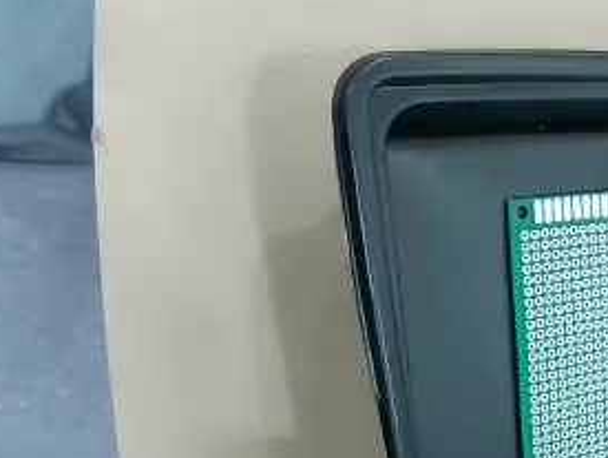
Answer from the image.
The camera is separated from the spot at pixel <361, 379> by 18 cm.
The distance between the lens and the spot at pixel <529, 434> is 16 cm.
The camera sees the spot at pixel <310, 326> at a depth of 18 cm.
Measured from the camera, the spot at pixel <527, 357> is 16 cm away.
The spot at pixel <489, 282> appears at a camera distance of 16 cm.
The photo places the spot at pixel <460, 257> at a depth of 16 cm.
